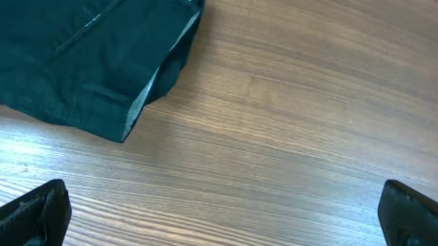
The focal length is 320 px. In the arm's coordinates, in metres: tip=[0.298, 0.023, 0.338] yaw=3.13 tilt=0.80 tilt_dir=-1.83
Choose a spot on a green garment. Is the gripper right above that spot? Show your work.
Green garment: pixel (88, 22)
Going straight down, the gripper lands at: (160, 189)
Error right in the picture ≈ -0.099 m
Error up in the picture ≈ 0.183 m
Picture right, in the arm's axes = (cos(yaw), sin(yaw)) = (cos(3.13), sin(3.13)) = (-1.000, 0.012)
Picture up, in the arm's axes = (-sin(yaw), cos(yaw)) = (-0.012, -1.000)
Move = error right × picture right + error up × picture up = -0.099 × (-1.000, 0.012) + 0.183 × (-0.012, -1.000) = (0.097, -0.184) m
New position = tip + move = (0.298, 0.023) + (0.097, -0.184) = (0.395, -0.161) m
Length of the move = √(0.097² + (-0.184)²) = 0.208 m
Lined up (within 0.02 m)? 0.208 ≥ 0.02, so no
